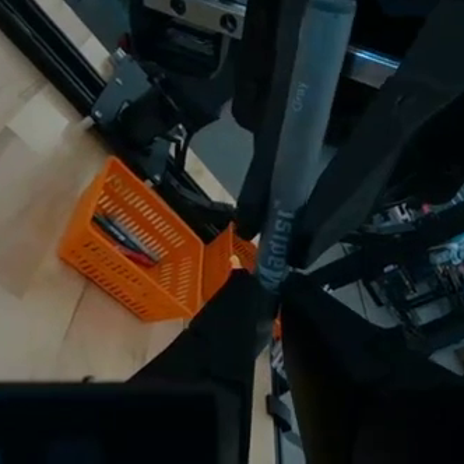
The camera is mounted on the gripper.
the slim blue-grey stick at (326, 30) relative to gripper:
right 0.7 cm, up 5.9 cm and back 1.0 cm
